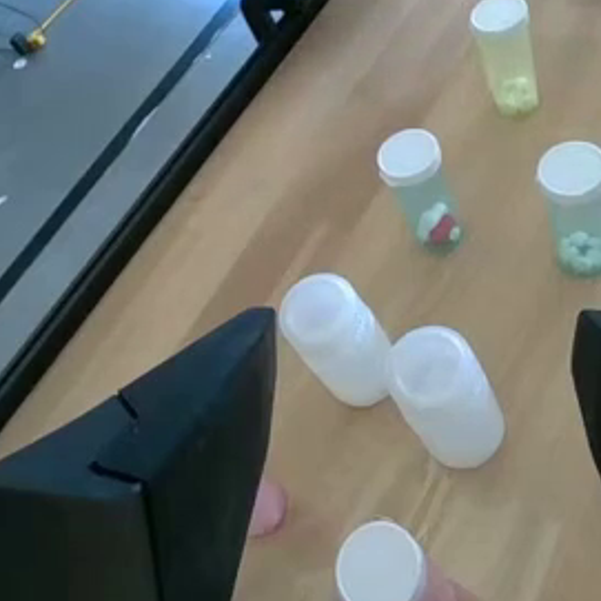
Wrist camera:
In terms of distance from the viewer, the white bottle near x=331, y=329 is, compared with the wooden board near x=287, y=214, closer.
The vertical direction in the picture that takes the white bottle near x=331, y=329 to the wooden board near x=287, y=214 is up.
